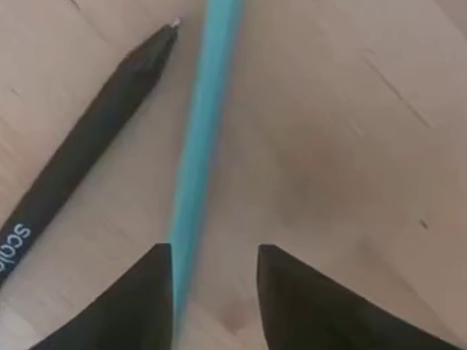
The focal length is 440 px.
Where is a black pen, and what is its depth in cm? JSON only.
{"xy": [70, 155], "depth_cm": 11.1}
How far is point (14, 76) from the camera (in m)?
0.112
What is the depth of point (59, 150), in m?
0.112
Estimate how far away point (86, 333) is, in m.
0.063
